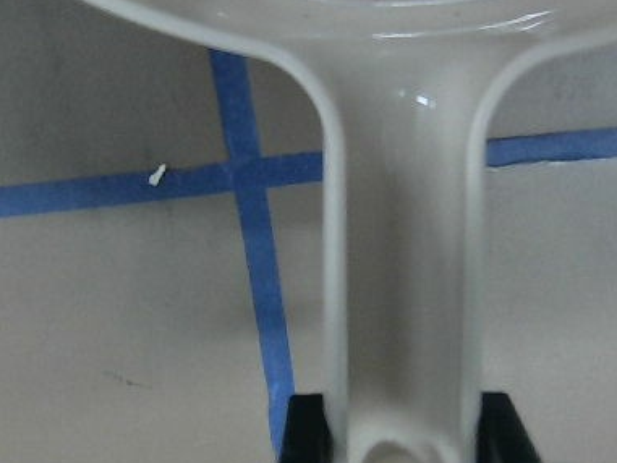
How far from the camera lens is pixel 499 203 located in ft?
0.803

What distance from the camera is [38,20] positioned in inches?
8.86

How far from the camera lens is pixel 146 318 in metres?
0.252

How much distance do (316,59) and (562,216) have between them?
12.4 centimetres

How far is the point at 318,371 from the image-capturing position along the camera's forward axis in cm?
26.3

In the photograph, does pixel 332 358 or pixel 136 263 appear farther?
pixel 136 263

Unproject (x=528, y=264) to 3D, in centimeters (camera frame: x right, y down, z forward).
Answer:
(7.5, 1.1, 25.1)

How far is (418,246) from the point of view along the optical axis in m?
0.158

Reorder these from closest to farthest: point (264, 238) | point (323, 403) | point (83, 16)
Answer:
point (323, 403), point (83, 16), point (264, 238)

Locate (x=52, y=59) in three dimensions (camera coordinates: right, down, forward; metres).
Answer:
(-0.075, -0.051, 0.228)

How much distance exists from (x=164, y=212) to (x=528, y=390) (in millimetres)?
142

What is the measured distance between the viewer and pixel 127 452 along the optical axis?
26.5cm

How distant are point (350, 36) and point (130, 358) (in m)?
0.142

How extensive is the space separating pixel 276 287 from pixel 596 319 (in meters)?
0.113

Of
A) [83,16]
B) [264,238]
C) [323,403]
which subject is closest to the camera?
[323,403]

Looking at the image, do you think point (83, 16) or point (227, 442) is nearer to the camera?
point (83, 16)

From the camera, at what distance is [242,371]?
259 millimetres

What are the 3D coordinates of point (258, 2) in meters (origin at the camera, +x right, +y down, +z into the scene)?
(-0.012, -0.055, 0.185)

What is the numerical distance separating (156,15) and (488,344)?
0.163 meters

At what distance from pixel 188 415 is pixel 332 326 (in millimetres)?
128

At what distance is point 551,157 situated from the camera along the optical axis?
24.2 cm

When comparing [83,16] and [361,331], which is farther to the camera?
[83,16]

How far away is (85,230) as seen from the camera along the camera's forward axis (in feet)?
0.798
